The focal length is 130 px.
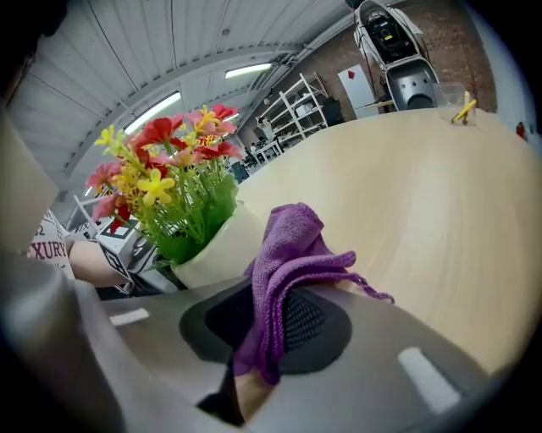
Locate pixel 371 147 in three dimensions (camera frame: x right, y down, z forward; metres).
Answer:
(0.272, -0.177, 0.260)

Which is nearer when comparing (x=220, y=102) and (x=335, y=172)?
(x=335, y=172)

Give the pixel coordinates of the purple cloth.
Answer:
[292, 241]

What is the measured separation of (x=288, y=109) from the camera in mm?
3271

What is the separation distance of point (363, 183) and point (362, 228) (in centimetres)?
10.5

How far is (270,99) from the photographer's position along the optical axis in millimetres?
3607

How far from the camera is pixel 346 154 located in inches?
12.08

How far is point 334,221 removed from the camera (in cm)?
16.6

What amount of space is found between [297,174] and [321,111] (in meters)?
3.432

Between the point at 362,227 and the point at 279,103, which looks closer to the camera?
the point at 362,227

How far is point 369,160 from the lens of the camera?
22.5cm

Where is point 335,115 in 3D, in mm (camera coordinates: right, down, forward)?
(1511, -2214, 2232)

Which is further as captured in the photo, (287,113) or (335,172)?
(287,113)

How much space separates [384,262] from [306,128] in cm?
451.5

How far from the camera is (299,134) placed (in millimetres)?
3987

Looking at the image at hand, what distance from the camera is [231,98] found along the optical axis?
3.281 m

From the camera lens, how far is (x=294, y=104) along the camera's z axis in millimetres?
2979

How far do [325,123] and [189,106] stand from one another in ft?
12.070
